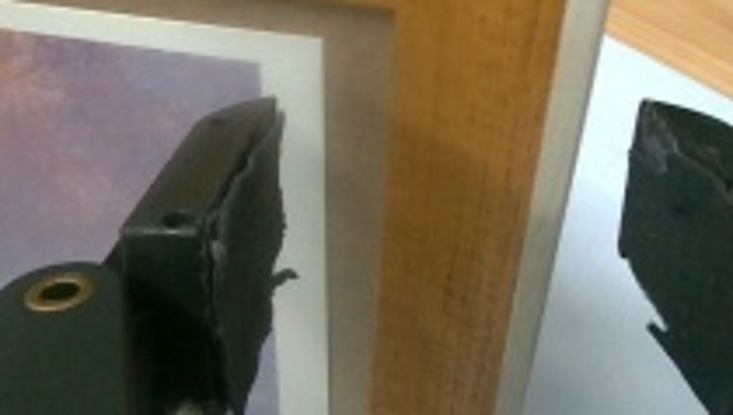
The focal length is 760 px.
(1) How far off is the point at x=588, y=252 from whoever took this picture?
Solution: 26.9 centimetres
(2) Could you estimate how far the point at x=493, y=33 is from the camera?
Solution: 9.4 centimetres
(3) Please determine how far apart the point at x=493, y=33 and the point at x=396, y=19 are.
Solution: 1.6 centimetres
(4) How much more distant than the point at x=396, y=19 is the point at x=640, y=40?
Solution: 26.9 centimetres
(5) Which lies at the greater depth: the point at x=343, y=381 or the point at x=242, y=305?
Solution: The point at x=343, y=381
